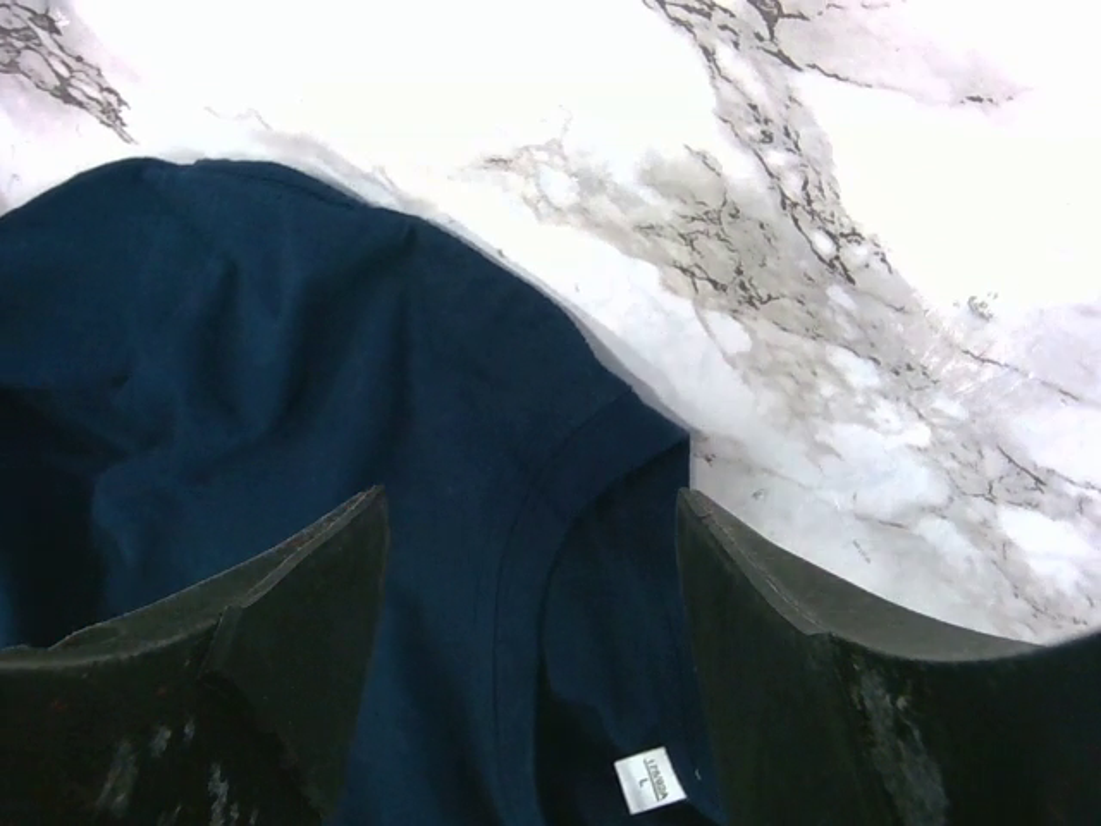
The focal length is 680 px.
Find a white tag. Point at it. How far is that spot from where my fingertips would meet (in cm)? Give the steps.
Where the fingertips would meet: pixel (529, 506), depth ≈ 14.9 cm
White tag: pixel (651, 780), depth ≈ 18.6 cm
Forward = object depth − fingertip depth = 18.6 − 14.9 = 3.7 cm
Right of the fingertips ≈ 3.2 cm
Down from the fingertips ≈ 8.1 cm
Total distance = √(forward² + right² + down²) = √(3.7² + 3.2² + 8.1²) = 9.5 cm
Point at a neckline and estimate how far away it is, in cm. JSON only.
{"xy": [516, 568], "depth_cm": 19.3}
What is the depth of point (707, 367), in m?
0.17
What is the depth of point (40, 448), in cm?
22.2
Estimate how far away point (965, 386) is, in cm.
15.1
